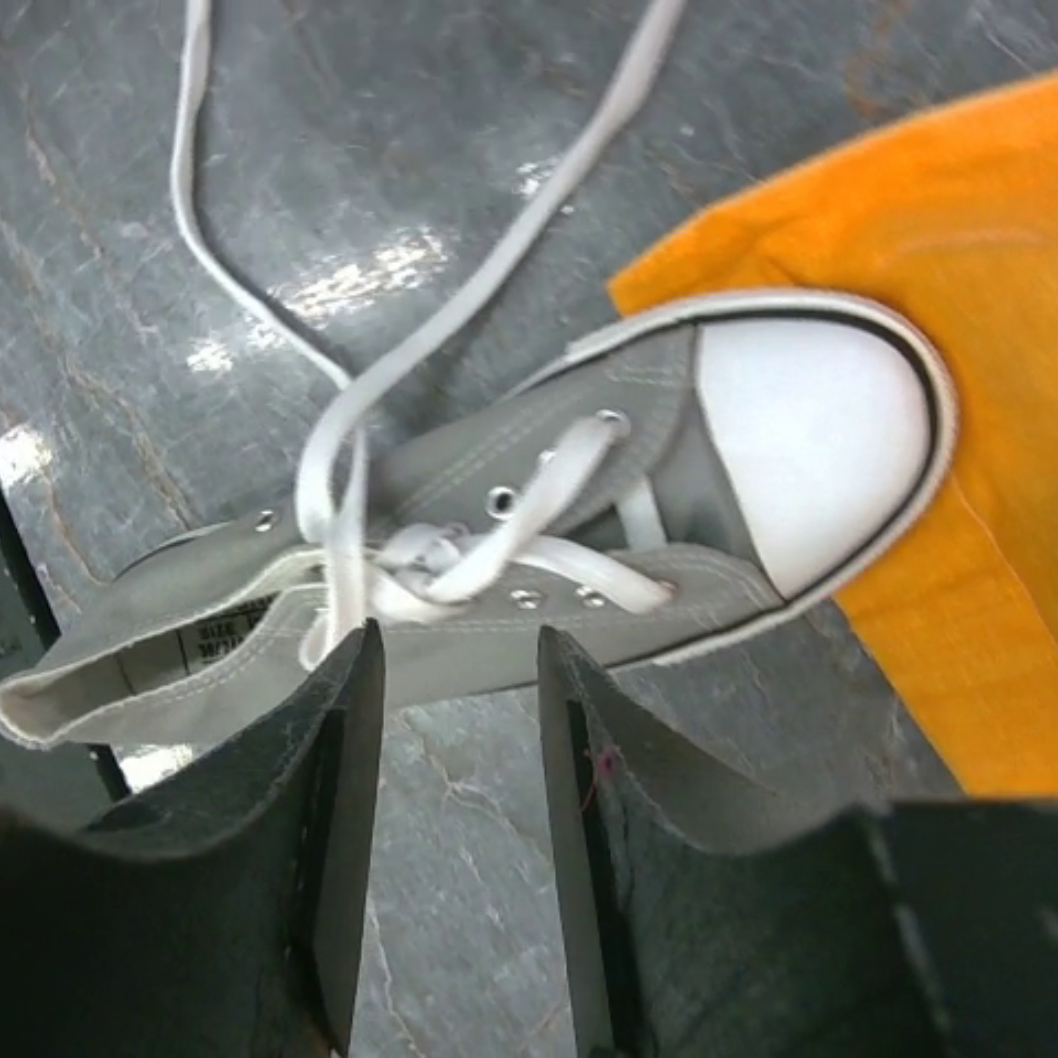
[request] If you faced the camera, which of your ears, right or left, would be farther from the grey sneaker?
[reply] Right
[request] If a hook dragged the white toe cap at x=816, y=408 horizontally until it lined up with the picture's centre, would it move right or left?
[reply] Left
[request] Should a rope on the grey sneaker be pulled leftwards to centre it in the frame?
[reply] Yes
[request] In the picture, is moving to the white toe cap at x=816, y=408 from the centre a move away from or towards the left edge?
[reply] Away from
